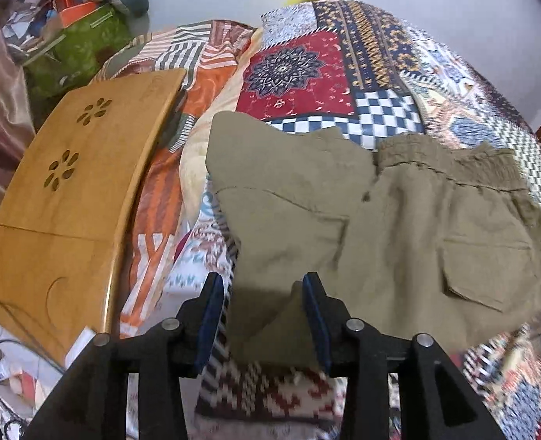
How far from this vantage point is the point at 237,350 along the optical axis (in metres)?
0.113

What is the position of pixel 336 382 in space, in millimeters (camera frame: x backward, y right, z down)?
(-131, 46, 110)

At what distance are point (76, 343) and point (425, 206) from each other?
13.79 inches

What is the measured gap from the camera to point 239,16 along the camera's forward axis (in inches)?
34.13

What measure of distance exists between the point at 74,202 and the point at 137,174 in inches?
4.04

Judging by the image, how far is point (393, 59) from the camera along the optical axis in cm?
28.3

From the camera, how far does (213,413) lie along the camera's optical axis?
9.9 cm

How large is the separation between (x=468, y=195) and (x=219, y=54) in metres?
0.589

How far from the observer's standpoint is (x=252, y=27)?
47.5 centimetres

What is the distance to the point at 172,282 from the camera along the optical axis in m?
0.139

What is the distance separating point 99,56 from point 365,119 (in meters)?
0.870

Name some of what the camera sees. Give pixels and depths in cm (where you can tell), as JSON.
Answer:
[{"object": "patchwork quilt", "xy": [301, 72], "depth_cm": 28.4}, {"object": "green box", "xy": [79, 46]}, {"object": "wooden lap tray", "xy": [79, 185], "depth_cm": 25.0}]

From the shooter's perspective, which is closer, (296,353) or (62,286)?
(296,353)

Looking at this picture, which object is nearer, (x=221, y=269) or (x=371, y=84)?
(x=221, y=269)

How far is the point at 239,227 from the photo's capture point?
124 mm

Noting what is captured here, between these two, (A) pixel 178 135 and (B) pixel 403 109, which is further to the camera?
(A) pixel 178 135

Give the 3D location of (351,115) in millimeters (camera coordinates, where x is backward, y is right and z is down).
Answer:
(-248, 95, -121)

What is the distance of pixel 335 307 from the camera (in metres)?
0.084
